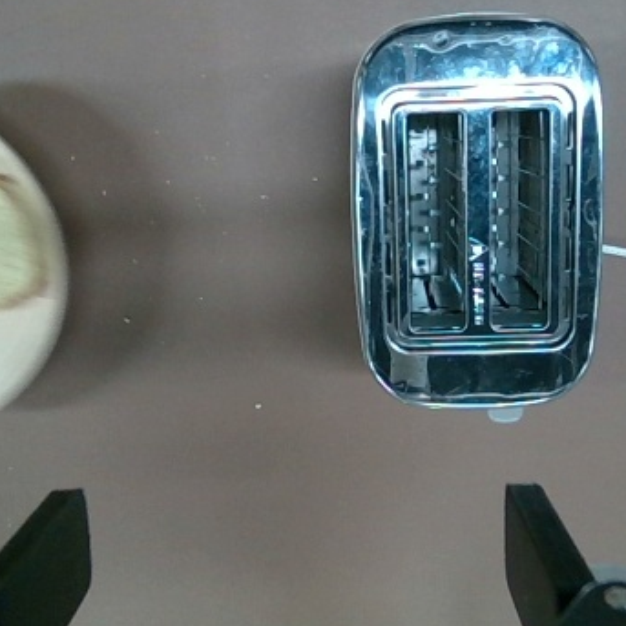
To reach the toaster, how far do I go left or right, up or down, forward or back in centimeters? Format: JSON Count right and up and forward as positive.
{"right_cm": 9.7, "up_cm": 3.4, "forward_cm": 28.3}
